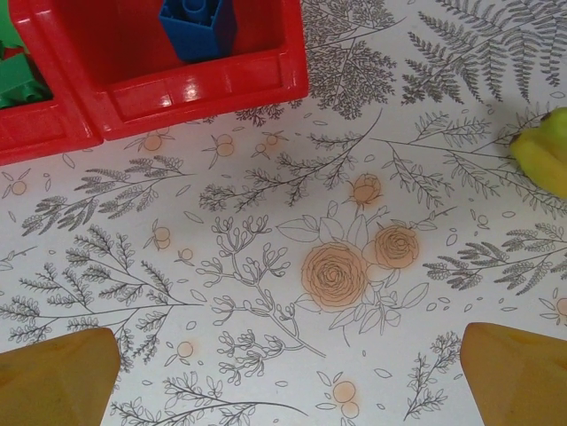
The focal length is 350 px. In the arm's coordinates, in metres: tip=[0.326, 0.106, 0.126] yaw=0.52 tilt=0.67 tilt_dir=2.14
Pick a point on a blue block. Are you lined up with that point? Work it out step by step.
Blue block: pixel (199, 27)
Where the gripper would land, going straight down: (296, 317)
Offset right in the image ≈ -0.048 m
Offset up in the image ≈ 0.157 m
Image right, in the arm's axes = (cos(yaw), sin(yaw)) = (cos(0.52), sin(0.52)) = (0.868, 0.497)
Image up, in the arm's axes = (-sin(yaw), cos(yaw)) = (-0.497, 0.868)
Move = offset right * image right + offset up * image up = -0.048 * (0.868, 0.497) + 0.157 * (-0.497, 0.868) = (-0.120, 0.112) m
Goal = tip + move = (0.326, 0.106) + (-0.120, 0.112) = (0.206, 0.218) m
Distance to move = sqrt((-0.120)^2 + 0.112^2) = 0.164 m
Lined up (within 0.02 m)? 0.164 >= 0.02, so no
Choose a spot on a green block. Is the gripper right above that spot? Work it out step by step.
Green block: pixel (20, 86)
Where the gripper would land, going straight down: (296, 317)
Offset right in the image ≈ -0.155 m
Offset up in the image ≈ 0.132 m
Image right, in the arm's axes = (cos(yaw), sin(yaw)) = (cos(0.52), sin(0.52)) = (0.868, 0.497)
Image up, in the arm's axes = (-sin(yaw), cos(yaw)) = (-0.497, 0.868)
Move = offset right * image right + offset up * image up = -0.155 * (0.868, 0.497) + 0.132 * (-0.497, 0.868) = (-0.200, 0.038) m
Goal = tip + move = (0.326, 0.106) + (-0.200, 0.038) = (0.126, 0.144) m
Distance to move = sqrt((-0.200)^2 + 0.038^2) = 0.204 m
Lined up (within 0.02 m)? 0.204 >= 0.02, so no
